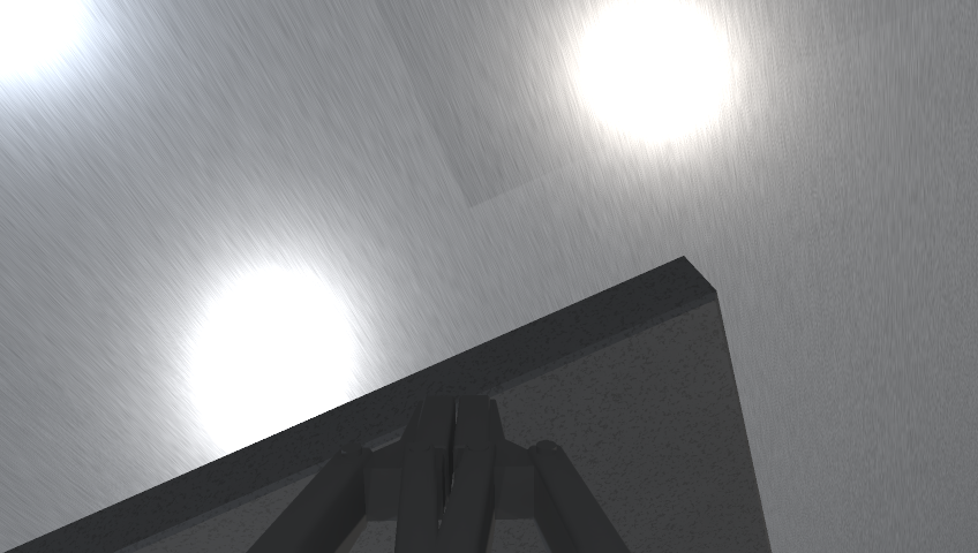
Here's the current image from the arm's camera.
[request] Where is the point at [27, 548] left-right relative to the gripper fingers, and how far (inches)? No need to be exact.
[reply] left by 7in
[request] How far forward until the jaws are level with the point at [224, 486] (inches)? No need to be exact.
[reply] 2in
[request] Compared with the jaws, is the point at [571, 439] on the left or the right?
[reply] right
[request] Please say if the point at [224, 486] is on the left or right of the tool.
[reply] left
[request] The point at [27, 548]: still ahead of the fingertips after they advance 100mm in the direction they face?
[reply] no
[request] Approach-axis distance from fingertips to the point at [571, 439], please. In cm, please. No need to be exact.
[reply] 7cm
